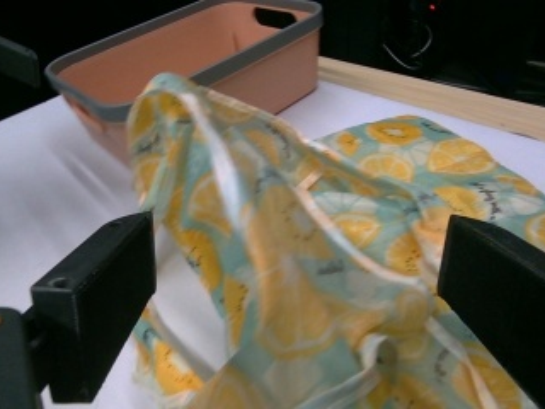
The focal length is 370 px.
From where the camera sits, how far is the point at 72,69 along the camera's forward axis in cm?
40.8

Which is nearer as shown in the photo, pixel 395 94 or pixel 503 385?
pixel 503 385

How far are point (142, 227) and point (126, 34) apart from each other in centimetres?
43.5

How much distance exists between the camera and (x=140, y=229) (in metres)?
0.088

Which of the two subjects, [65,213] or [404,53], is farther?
[404,53]

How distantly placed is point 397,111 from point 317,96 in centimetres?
9.5

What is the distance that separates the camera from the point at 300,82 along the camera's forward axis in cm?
41.6

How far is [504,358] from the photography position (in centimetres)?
7.8

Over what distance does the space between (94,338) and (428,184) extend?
249 millimetres

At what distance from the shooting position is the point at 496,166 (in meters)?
0.266

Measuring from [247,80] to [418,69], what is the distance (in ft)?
4.397

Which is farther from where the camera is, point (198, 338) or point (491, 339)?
point (198, 338)

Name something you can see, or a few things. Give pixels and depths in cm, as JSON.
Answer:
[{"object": "bin", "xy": [275, 72], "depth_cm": 38.0}]

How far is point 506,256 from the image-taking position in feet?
0.256

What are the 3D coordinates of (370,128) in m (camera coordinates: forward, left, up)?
(0.328, -0.086, 0.067)

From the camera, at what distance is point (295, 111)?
1.366 feet

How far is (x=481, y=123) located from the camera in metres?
0.368

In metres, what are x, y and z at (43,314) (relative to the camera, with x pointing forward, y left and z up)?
(0.062, 0.040, -0.019)
